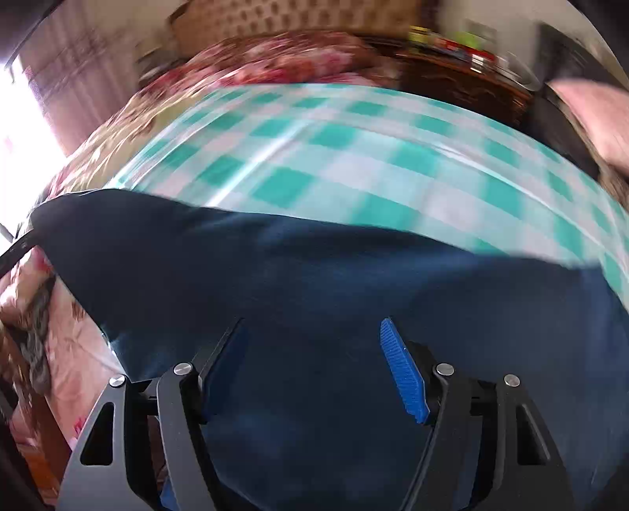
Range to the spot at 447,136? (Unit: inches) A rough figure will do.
11 in
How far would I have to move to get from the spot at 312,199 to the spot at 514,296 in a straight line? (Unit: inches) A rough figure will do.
8 in
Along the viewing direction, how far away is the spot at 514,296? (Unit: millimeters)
145 mm
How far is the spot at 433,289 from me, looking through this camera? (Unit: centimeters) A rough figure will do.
16 cm
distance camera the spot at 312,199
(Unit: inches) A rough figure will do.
9 in
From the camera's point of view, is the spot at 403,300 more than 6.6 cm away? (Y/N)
Y
